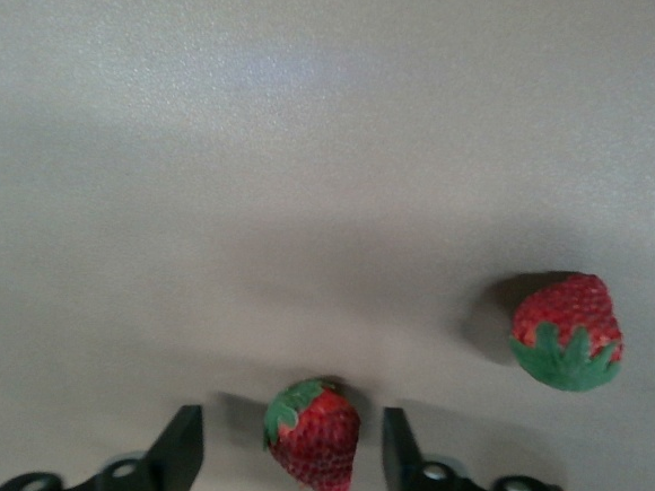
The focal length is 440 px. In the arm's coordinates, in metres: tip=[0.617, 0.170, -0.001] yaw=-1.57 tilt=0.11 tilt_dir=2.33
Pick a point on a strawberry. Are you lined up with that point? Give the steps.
Strawberry: at (311, 421)
Going straight down, the gripper lands at: (295, 427)
Gap right in the image ≈ 0.008 m
Gap up in the image ≈ 0.015 m
Image right, in the arm's axes = (cos(yaw), sin(yaw)) = (cos(-1.57), sin(-1.57)) = (0.001, -1.000)
Image up, in the arm's axes = (-sin(yaw), cos(yaw)) = (1.000, 0.001)
Move = gap right × image right + gap up × image up = 0.008 × (0.001, -1.000) + 0.015 × (1.000, 0.001) = (0.015, -0.008) m
New position = tip + move = (0.617, 0.170) + (0.015, -0.008) = (0.632, 0.162) m
Distance to move = √(0.015² + (-0.008)²) = 0.017 m
Lined up (within 0.02 m)? 0.017 < 0.02, so yes
